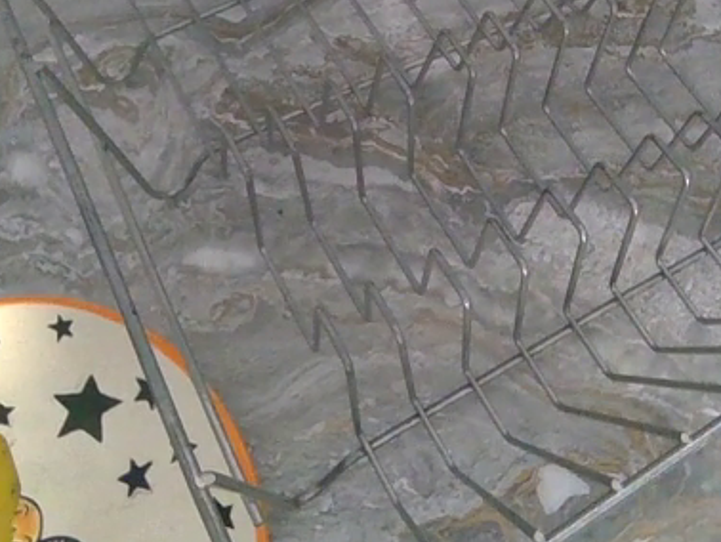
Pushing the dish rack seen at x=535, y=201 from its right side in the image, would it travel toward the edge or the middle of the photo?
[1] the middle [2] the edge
[1] the middle

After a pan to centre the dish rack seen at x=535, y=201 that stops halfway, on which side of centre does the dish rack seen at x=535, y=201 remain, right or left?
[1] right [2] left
[1] right

